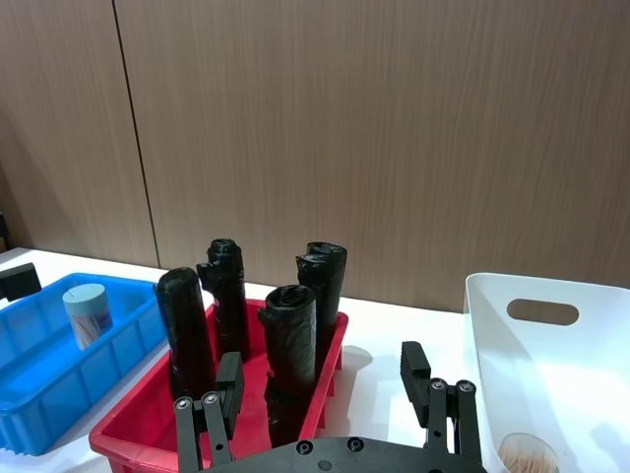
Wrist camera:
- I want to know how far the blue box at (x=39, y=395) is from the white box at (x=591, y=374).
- 59.3cm.
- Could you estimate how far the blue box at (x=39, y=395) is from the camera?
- 35.4cm.
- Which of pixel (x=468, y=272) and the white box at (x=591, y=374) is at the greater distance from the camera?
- Pixel (x=468, y=272).
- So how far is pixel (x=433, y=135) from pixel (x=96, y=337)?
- 52.0cm.
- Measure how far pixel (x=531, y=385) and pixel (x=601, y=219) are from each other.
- 23.3cm.
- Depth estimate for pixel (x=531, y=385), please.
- 45.7cm.
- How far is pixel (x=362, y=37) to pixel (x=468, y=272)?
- 36.3cm.
